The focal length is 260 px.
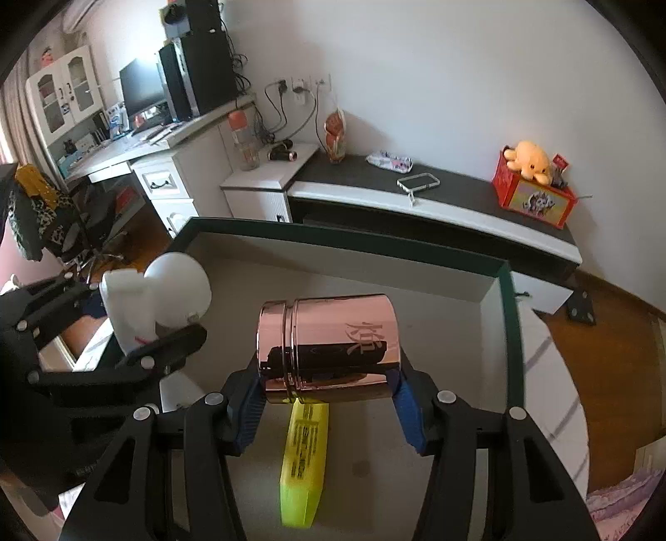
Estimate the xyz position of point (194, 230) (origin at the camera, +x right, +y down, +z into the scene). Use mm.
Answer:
(-128, -53, 218)

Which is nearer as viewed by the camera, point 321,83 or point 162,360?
point 162,360

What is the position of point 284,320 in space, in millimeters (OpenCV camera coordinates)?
(-16, 13, 94)

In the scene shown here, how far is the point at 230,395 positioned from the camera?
77 millimetres

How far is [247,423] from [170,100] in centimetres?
111.9

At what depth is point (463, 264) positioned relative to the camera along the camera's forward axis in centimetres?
17.4

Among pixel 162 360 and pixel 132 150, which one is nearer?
pixel 162 360

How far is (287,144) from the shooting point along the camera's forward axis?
1004 mm

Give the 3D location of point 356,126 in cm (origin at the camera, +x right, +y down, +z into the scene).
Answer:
(12.1, -66.7, 92.9)

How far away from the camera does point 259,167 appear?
948 millimetres

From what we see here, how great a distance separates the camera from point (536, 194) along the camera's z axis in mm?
664

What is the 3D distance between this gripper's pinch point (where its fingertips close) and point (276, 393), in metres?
0.045

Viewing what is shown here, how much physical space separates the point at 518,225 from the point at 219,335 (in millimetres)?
961

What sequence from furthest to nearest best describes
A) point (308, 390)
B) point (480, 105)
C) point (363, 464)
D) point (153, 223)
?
1. point (153, 223)
2. point (480, 105)
3. point (363, 464)
4. point (308, 390)

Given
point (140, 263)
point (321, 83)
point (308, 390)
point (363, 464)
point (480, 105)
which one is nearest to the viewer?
point (308, 390)

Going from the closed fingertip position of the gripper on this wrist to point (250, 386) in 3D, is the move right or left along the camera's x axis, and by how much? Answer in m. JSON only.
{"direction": "left", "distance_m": 0.028}

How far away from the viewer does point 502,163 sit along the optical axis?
749 millimetres

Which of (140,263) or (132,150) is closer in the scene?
(132,150)

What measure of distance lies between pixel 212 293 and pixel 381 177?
0.852m

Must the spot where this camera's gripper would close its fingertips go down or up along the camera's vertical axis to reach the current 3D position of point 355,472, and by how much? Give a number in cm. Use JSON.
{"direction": "down", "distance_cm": 8.2}

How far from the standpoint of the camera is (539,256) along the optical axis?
0.761 metres

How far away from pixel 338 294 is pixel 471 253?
113mm

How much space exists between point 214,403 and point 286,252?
0.161 meters

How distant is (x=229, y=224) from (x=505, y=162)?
39.25 inches

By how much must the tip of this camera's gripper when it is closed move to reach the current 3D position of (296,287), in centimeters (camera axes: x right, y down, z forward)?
(-2.9, -3.5, 9.3)

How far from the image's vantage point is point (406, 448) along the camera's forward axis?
137 mm

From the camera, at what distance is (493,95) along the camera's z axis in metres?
0.606
